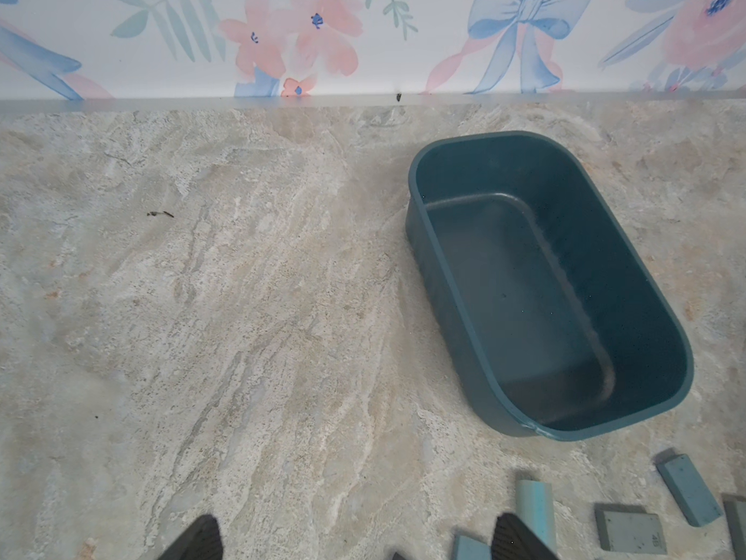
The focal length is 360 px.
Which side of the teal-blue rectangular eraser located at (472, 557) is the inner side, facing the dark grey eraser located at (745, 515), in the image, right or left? Right
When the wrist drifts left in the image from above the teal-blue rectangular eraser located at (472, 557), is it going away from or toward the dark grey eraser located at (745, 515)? Away from
